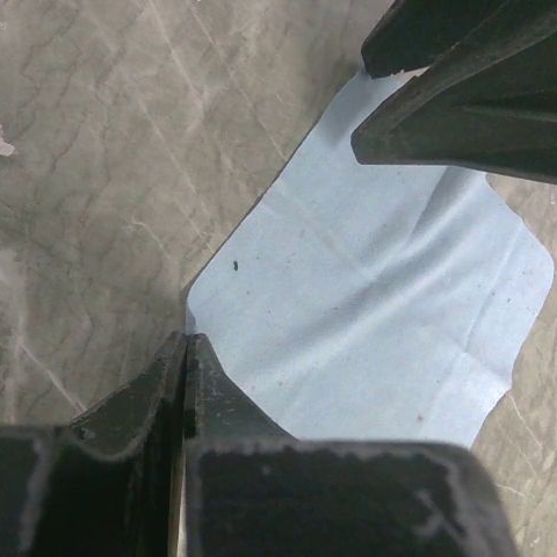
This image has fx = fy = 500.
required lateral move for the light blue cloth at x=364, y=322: right
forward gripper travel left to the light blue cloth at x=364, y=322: 0.02m
